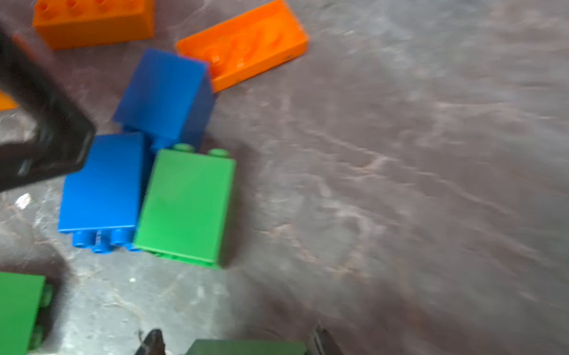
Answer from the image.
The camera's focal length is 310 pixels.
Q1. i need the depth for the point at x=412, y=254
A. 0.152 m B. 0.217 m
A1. A. 0.152 m

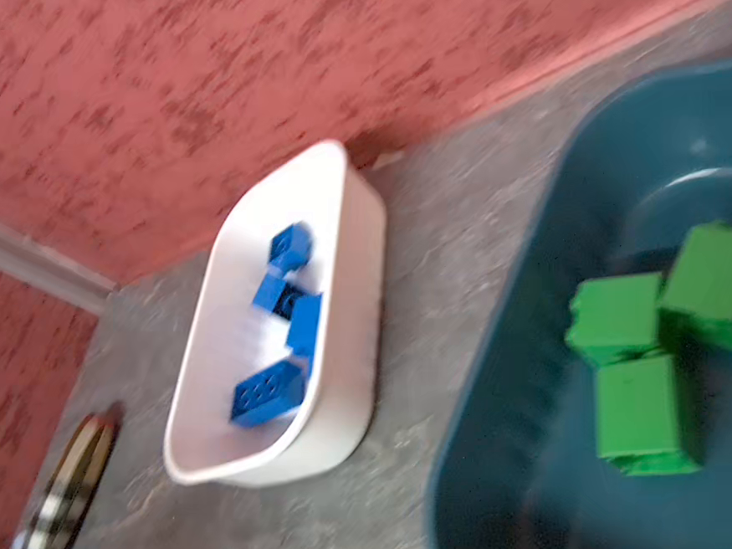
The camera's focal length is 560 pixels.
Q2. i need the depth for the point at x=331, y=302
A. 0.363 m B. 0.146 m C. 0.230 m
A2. A. 0.363 m

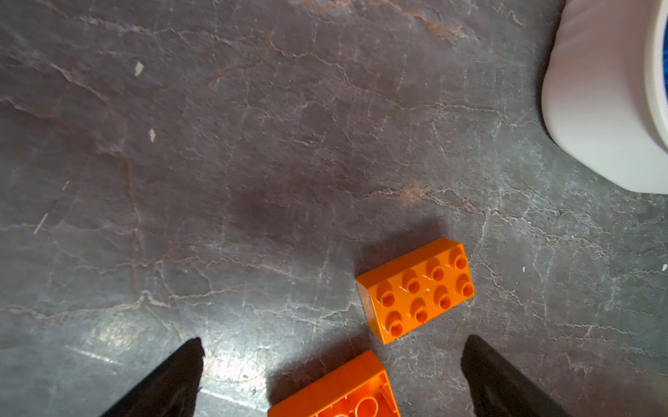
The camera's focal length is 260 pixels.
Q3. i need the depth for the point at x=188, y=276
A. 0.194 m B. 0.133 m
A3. B. 0.133 m

